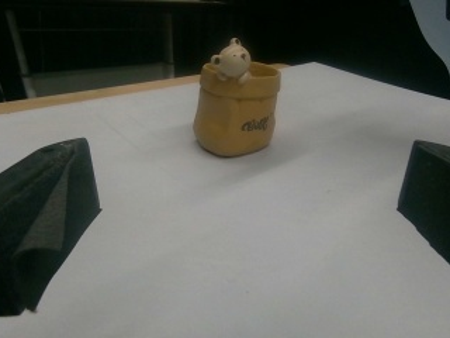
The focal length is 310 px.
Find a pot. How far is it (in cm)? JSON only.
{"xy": [238, 111], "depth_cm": 37.9}
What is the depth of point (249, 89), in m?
0.372
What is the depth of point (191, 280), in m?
0.230
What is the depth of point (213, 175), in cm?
34.9
